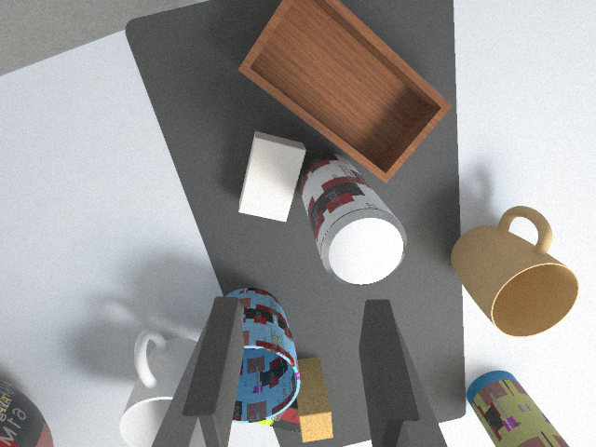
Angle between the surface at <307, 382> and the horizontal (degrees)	90°
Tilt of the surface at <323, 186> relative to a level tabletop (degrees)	90°
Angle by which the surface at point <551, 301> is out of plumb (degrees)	1°
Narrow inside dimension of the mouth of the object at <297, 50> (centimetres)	6 cm
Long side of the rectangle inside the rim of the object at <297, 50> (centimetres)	13 cm
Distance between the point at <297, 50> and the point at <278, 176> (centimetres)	10 cm
